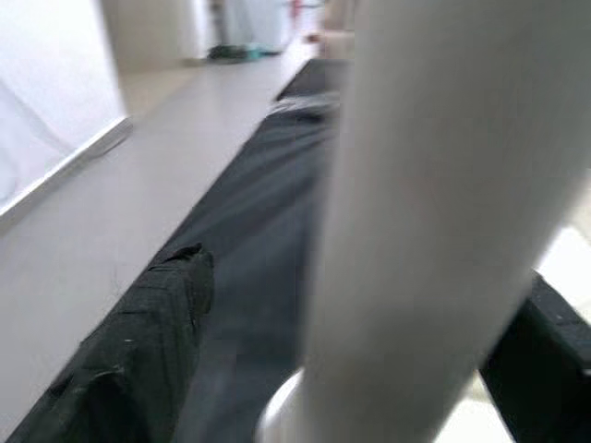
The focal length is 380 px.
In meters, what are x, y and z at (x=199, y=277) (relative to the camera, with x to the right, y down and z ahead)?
(-0.024, 0.015, 0.092)

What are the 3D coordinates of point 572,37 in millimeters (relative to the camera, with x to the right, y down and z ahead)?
(32, -21, 44)

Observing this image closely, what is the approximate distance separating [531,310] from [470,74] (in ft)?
0.152

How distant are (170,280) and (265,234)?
0.542ft

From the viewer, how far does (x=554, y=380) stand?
6.4cm

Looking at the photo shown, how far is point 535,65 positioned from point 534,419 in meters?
0.061

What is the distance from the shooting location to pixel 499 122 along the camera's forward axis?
0.049m

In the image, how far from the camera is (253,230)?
249 mm

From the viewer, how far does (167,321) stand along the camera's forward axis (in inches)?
2.83

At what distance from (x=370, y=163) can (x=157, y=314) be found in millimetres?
47

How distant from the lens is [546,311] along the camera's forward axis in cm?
6.8

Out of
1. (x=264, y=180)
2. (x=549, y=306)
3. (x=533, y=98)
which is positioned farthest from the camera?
(x=264, y=180)

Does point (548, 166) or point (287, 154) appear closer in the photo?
point (548, 166)

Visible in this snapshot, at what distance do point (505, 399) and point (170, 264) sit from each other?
0.251 feet

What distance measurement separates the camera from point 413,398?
0.242 ft

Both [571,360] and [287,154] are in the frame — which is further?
[287,154]

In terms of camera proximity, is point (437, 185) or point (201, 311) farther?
point (201, 311)

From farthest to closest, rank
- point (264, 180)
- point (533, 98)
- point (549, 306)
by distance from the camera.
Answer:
1. point (264, 180)
2. point (549, 306)
3. point (533, 98)

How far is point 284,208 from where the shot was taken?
27.2 centimetres

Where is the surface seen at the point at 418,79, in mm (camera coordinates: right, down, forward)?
(16, -18, 51)

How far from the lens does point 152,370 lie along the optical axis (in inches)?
2.61

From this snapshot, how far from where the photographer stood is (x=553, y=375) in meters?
0.064

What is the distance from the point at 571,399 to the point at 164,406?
7.1 centimetres
